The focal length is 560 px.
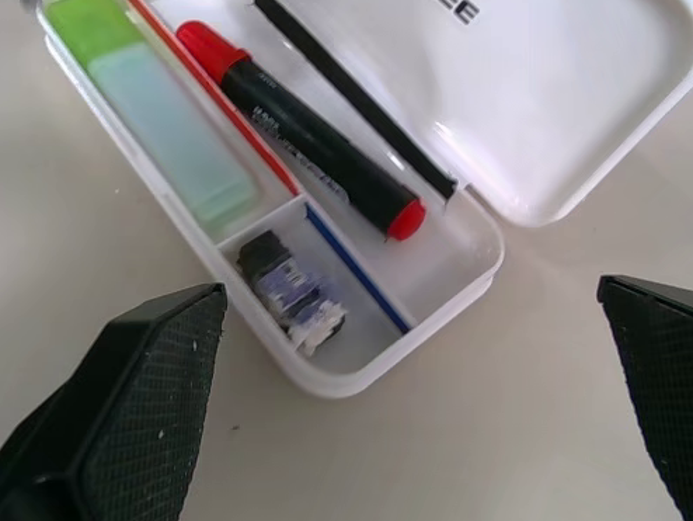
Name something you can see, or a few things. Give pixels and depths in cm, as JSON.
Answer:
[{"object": "red marker", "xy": [303, 131], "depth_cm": 20.2}, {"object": "thin black pen", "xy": [352, 96], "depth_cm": 22.3}, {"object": "white pencil case", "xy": [352, 377], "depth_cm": 17.9}]

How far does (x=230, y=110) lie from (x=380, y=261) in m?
0.08

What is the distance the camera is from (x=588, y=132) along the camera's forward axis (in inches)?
6.68

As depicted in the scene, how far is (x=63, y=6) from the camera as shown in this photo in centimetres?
21.4

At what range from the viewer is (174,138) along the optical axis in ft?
0.66

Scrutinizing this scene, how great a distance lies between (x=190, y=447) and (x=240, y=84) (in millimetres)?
156

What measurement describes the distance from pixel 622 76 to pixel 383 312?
107mm

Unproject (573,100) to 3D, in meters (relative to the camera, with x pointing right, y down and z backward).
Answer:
(0.071, -0.050, -0.168)

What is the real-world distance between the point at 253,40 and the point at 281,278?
12.1cm

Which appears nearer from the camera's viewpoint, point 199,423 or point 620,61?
point 199,423

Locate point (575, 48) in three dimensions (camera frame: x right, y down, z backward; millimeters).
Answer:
(68, -63, -159)

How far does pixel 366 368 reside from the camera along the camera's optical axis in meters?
0.18

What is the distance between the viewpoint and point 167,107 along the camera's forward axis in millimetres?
204

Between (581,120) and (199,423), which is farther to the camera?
(581,120)

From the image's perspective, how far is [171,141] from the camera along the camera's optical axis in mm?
200

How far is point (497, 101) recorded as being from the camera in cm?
19.0

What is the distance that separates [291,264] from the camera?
0.19 m

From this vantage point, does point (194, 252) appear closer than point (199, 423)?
No
